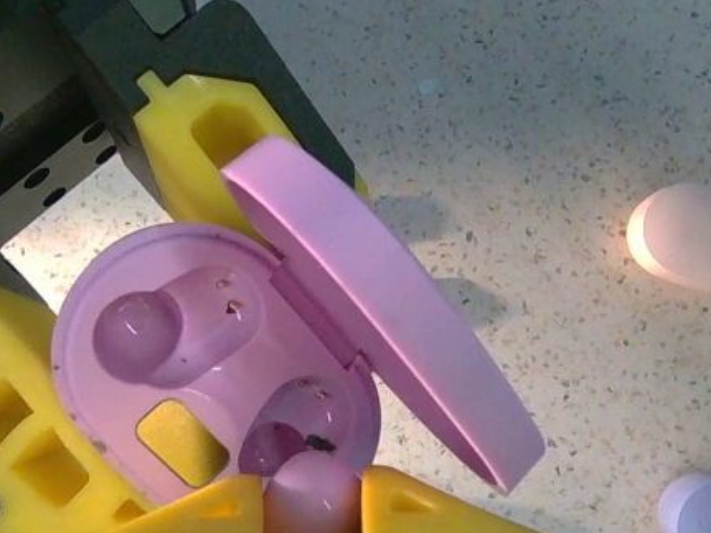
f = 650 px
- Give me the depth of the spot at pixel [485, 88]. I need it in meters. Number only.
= 0.304
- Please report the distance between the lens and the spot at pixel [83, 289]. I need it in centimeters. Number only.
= 9.1
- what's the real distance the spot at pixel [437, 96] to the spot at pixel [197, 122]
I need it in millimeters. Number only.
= 219
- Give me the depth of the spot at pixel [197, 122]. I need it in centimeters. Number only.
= 10.2
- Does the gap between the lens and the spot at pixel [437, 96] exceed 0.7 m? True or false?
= false
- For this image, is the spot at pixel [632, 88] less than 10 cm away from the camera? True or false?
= false
